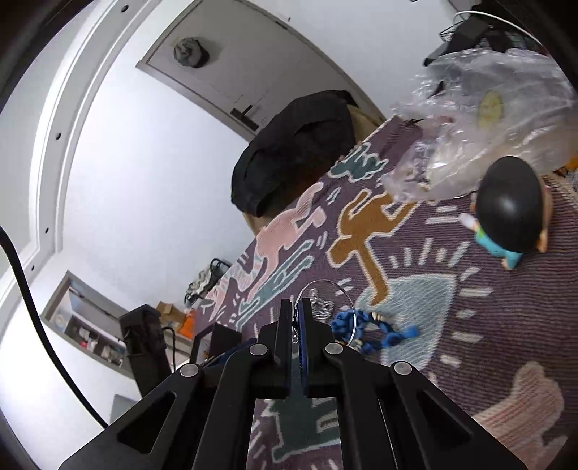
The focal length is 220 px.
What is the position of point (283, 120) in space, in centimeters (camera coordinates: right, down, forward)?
(-2.8, -40.2, 61.4)

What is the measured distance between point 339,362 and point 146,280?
105.45 inches

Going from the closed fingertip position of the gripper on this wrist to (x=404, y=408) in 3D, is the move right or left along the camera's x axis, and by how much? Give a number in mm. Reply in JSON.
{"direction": "right", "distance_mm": 32}

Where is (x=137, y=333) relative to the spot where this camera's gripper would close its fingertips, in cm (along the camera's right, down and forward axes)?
(-12.9, 3.3, 1.2)

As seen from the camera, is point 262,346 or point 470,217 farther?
point 470,217

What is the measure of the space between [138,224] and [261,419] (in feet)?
6.954

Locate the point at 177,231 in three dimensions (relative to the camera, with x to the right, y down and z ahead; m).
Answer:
(-1.055, -0.158, 1.848)

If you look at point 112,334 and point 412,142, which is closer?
point 412,142

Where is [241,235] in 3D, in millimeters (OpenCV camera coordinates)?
(-464, -116, 1973)

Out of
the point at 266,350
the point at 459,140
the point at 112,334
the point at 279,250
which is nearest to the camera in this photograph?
the point at 266,350

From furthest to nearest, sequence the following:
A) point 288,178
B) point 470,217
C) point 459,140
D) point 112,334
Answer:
point 112,334, point 288,178, point 470,217, point 459,140

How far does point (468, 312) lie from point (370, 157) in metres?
0.321

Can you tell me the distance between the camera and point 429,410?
0.047m

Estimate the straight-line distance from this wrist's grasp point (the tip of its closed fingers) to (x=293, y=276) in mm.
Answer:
244

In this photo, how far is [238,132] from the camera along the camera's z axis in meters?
1.450

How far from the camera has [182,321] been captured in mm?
2425

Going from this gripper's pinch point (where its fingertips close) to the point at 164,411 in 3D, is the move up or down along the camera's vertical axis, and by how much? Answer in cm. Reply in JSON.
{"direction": "down", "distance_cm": 1.7}

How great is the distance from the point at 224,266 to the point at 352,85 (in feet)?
6.372

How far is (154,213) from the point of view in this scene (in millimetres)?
1714

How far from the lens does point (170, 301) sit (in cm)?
236.0

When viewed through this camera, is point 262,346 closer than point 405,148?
Yes

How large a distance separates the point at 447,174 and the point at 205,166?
1735mm

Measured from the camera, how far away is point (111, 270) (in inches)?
77.83

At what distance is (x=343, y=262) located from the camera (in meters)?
0.298

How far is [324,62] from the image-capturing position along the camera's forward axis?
118.7 cm

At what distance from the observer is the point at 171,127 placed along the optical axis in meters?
1.333

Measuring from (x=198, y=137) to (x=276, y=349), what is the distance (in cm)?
175.7
